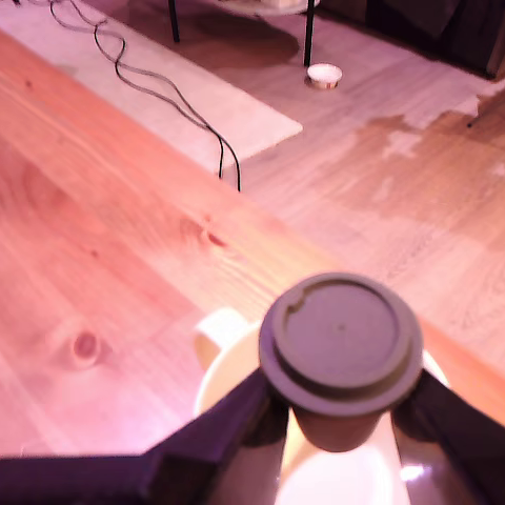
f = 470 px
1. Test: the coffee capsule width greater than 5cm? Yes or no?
no
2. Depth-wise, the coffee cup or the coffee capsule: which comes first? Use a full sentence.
The nearer to the camera, of the coffee cup and the coffee capsule, is the coffee capsule.
